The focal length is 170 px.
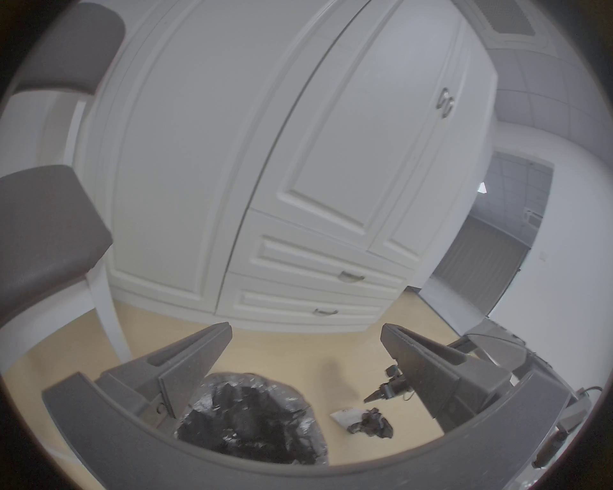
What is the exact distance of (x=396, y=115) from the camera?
0.337m

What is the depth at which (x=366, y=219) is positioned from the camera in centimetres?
47.2

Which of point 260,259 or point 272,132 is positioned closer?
point 272,132

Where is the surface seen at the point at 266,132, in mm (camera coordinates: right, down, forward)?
(-82, -230, 292)

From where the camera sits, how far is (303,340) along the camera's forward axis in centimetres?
64.1

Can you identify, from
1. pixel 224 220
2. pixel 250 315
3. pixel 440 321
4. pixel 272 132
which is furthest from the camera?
pixel 440 321

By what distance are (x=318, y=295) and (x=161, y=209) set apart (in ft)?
1.724

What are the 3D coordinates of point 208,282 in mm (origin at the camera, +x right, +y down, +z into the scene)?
(-272, 105, 415)

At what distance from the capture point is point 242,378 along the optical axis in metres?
0.222

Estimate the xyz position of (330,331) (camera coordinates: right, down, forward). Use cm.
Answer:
(11.4, 41.2, 72.9)

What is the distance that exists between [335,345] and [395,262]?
0.461m

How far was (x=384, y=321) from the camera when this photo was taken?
3.484 feet

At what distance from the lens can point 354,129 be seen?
33.6 cm

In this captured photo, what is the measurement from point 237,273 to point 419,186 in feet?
2.100

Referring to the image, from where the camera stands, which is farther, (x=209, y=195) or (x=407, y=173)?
(x=407, y=173)

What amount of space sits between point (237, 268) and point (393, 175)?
0.513 metres

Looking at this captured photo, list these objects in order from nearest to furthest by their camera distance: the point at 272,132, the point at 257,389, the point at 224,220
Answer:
the point at 257,389
the point at 272,132
the point at 224,220

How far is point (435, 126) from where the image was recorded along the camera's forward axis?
378mm

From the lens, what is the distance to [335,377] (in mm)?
528

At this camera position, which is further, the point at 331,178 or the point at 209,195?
the point at 331,178

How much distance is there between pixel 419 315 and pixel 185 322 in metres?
1.909

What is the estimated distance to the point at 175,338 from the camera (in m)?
0.390

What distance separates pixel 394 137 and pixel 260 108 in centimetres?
34.8
